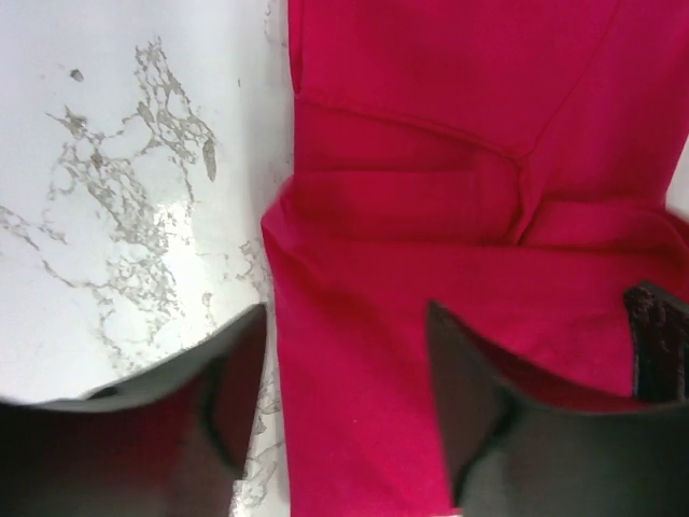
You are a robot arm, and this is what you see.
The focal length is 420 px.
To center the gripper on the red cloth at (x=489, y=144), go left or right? To bring the tool in line with the red cloth at (x=489, y=144), nudge it right.
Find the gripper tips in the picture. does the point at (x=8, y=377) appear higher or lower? In the picture, the point at (x=8, y=377) appears lower than the gripper tips.
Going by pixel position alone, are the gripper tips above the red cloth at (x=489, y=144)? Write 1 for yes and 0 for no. 0.
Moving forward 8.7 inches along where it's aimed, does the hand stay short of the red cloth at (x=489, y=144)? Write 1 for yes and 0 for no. 0
